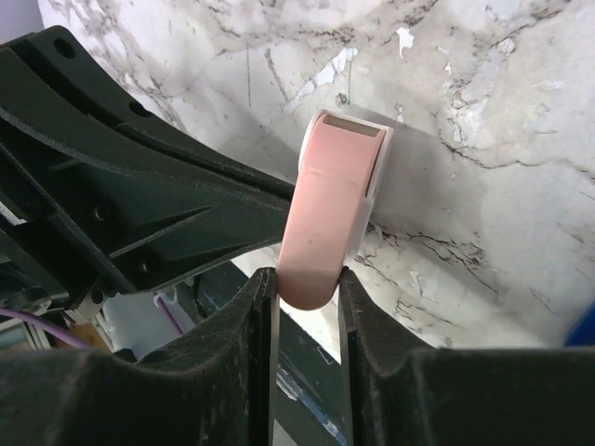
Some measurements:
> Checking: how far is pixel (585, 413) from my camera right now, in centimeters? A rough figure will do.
3 centimeters.
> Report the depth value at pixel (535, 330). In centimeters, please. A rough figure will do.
13 centimeters.
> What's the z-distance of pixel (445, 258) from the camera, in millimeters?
151 millimeters.
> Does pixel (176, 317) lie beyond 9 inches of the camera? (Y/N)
Y.
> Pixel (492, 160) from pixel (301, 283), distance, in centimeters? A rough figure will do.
7 centimeters.
